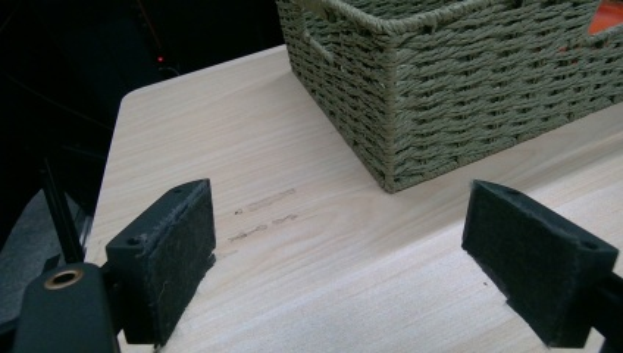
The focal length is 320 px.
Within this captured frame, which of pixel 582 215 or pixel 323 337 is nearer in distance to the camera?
pixel 323 337

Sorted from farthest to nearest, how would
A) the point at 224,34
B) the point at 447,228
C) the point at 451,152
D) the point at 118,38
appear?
the point at 224,34 → the point at 118,38 → the point at 451,152 → the point at 447,228

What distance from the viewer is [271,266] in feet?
0.699

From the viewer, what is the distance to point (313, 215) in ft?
0.783

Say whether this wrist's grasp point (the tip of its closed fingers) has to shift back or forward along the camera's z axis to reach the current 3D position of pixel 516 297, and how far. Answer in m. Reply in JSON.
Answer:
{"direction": "back", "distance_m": 0.034}

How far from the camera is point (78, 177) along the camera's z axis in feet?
3.427

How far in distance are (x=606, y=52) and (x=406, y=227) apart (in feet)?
0.632

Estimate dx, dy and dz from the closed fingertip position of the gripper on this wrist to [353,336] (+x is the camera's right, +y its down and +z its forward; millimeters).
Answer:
(13, 79, 60)

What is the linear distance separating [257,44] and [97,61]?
0.576 m

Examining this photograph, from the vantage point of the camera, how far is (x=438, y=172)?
0.794 feet

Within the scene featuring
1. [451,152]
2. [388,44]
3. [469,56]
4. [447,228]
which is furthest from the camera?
[451,152]

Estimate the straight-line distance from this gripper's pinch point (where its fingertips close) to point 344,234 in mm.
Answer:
114

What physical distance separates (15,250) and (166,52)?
878 millimetres

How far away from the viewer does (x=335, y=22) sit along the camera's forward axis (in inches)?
8.76

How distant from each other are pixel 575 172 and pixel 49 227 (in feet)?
4.859

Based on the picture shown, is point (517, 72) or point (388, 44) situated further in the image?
point (517, 72)

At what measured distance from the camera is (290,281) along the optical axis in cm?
20.3

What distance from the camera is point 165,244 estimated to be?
0.072m

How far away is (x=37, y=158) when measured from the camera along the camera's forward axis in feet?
3.082

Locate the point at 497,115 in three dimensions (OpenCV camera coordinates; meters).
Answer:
(0.134, -0.044, 0.228)

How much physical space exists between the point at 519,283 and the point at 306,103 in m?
0.302

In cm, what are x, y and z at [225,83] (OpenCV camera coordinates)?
(-11.5, -12.6, 42.7)

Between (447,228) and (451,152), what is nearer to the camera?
(447,228)

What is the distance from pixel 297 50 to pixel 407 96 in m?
0.203

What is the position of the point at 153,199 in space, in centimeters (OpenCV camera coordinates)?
(-14.0, 2.0, 28.2)

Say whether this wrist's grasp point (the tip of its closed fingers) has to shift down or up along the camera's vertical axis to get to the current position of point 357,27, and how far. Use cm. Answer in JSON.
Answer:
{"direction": "up", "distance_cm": 9.8}

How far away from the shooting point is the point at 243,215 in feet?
0.822
